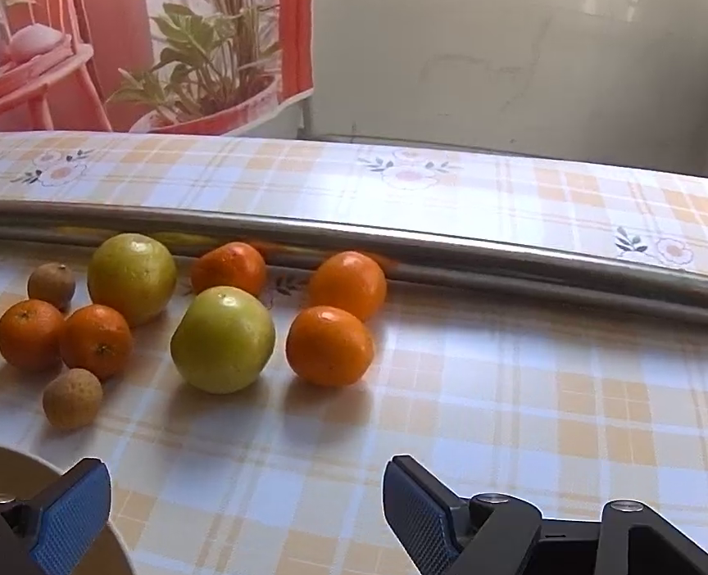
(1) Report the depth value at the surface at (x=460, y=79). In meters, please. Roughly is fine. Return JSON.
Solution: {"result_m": 1.34}
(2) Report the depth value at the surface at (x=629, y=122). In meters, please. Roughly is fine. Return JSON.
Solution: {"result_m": 1.33}
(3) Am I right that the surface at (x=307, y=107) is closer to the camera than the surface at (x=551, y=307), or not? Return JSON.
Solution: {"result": false}
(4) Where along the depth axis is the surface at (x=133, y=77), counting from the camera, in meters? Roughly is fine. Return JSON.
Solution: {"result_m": 0.92}
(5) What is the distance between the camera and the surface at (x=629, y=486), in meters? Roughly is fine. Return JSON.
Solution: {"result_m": 0.24}
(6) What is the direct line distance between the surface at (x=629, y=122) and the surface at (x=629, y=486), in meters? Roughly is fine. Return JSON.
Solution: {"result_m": 1.31}
